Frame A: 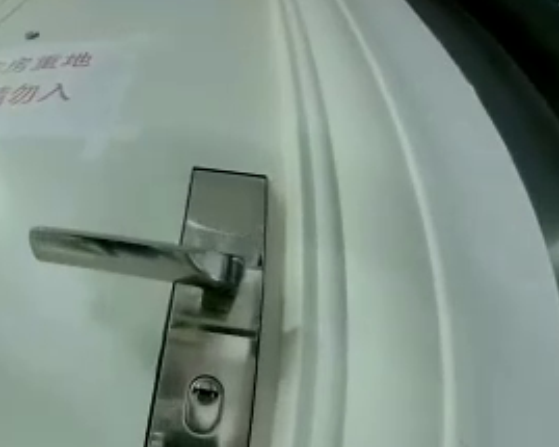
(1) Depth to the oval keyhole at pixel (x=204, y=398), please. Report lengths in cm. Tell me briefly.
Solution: Depth: 17.6 cm.
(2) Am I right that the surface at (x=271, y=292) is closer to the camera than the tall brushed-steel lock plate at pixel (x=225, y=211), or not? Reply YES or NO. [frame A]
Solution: YES
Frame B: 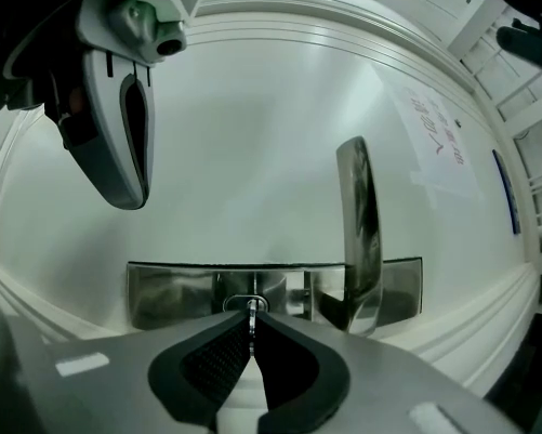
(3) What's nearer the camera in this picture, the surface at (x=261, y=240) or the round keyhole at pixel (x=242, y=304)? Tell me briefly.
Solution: That would be the round keyhole at pixel (x=242, y=304).
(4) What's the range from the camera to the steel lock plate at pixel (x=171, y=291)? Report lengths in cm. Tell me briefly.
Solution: I'd estimate 12.7 cm.
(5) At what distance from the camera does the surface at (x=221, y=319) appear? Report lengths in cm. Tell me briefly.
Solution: Close to 8.3 cm.
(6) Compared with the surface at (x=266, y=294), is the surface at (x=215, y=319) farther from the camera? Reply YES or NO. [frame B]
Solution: NO
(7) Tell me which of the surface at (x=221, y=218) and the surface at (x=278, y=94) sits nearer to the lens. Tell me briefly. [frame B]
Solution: That's the surface at (x=221, y=218).
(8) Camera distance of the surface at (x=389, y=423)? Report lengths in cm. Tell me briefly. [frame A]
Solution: 18.0 cm, roughly.
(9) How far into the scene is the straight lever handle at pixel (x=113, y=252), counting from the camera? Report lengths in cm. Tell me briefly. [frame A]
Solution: 14.7 cm from the camera.
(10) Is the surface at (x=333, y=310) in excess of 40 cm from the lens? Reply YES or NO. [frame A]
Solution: NO
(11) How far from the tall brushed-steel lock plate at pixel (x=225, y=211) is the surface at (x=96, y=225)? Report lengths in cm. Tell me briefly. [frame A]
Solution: Best guess: 11.3 cm.
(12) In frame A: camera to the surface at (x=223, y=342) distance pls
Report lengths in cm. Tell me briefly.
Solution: That's 20.1 cm.
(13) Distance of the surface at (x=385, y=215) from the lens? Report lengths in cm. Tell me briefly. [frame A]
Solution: Maybe 26.5 cm.
